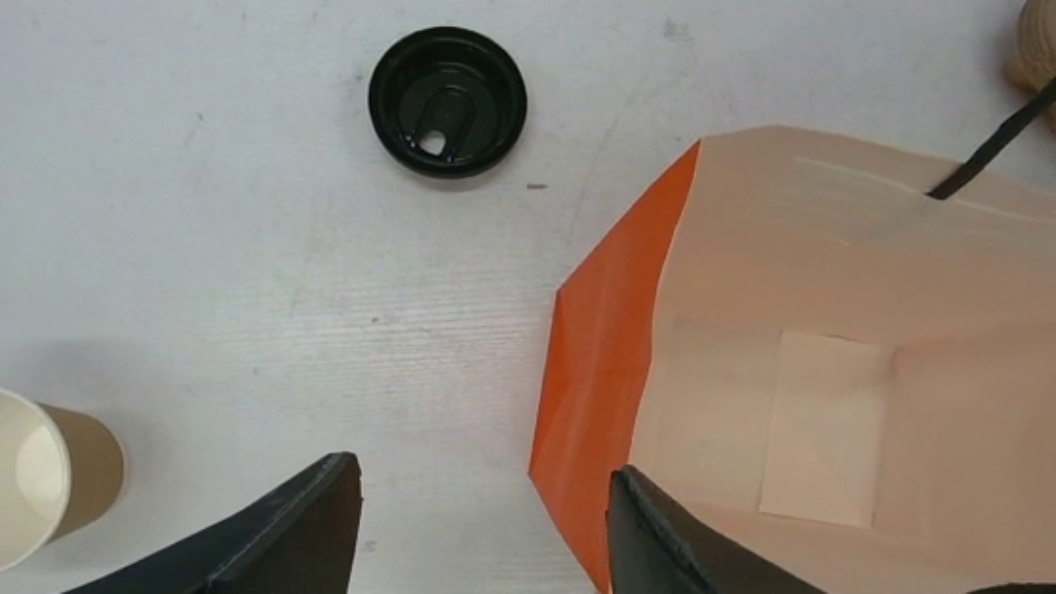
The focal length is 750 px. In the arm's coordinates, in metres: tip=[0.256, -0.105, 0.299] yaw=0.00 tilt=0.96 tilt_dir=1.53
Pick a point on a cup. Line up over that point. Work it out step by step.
Cup: at (4, 475)
Going straight down, the gripper lands at: (477, 456)
Offset right in the picture ≈ -0.263 m
Offset up in the picture ≈ -0.013 m
Picture right, in the arm's axes = (cos(yaw), sin(yaw)) = (cos(0.00), sin(0.00)) = (1.000, 0.000)
Picture up, in the arm's axes = (-sin(yaw), cos(yaw)) = (0.000, 1.000)
Move = offset right · picture right + offset up · picture up = -0.263 · (1.000, 0.000) + (-0.013) · (0.000, 1.000) = (-0.263, -0.013) m
Target = tip + move = (0.256, -0.105) + (-0.263, -0.013) = (-0.007, -0.118) m
Length of the move = √((-0.263)² + (-0.013)²) = 0.263 m
Already lined up (within 0.02 m)? 0.263 ≥ 0.02, so no
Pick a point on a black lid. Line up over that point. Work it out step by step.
Black lid: at (448, 94)
Going straight down, the gripper lands at: (477, 456)
Offset right in the picture ≈ -0.020 m
Offset up in the picture ≈ 0.211 m
Picture right, in the arm's axes = (cos(yaw), sin(yaw)) = (cos(0.00), sin(0.00)) = (1.000, 0.000)
Picture up, in the arm's axes = (-sin(yaw), cos(yaw)) = (0.000, 1.000)
Move = offset right · picture right + offset up · picture up = -0.020 · (1.000, 0.000) + 0.211 · (0.000, 1.000) = (-0.020, 0.211) m
Target = tip + move = (0.256, -0.105) + (-0.020, 0.211) = (0.236, 0.106) m
Length of the move = √((-0.020)² + 0.211²) = 0.212 m
Already lined up (within 0.02 m)? 0.212 ≥ 0.02, so no
